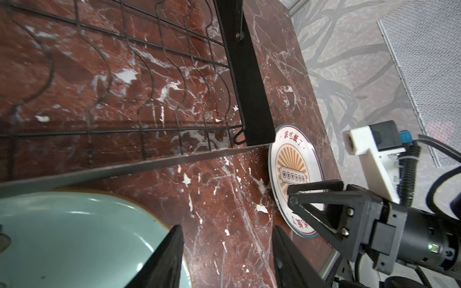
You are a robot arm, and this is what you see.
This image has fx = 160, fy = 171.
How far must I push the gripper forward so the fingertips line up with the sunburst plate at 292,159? around 22.9 cm
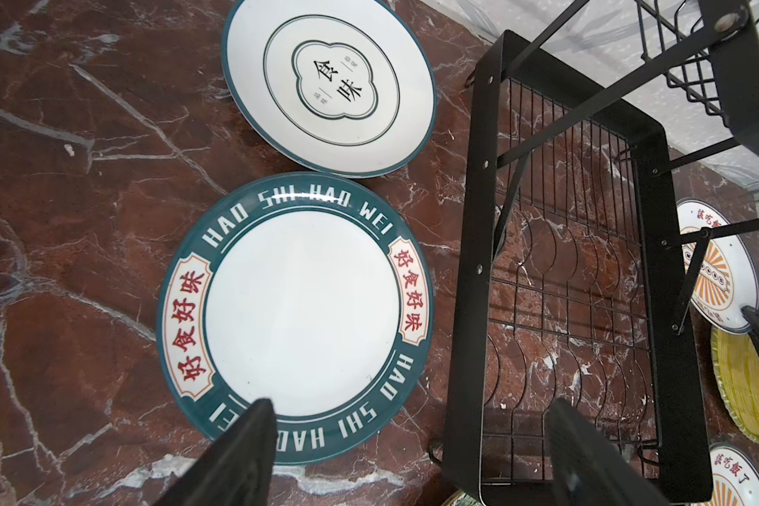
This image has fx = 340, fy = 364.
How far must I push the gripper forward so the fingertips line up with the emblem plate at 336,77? around 30.1 cm
